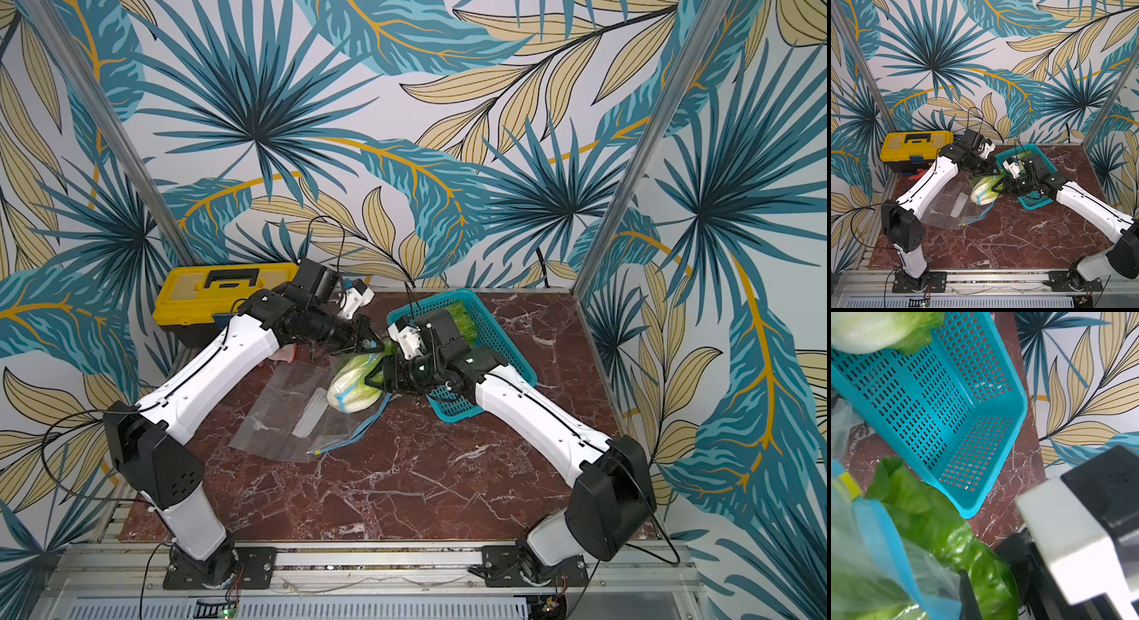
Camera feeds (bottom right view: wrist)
how much do i slide the jaws over and up or down so they're lined up on the basket at (909, 403)
left: 77 millimeters / up: 7 millimeters
How far is the basket at (909, 403) beyond where the jaws currently end, along the gripper axis?
298 millimeters
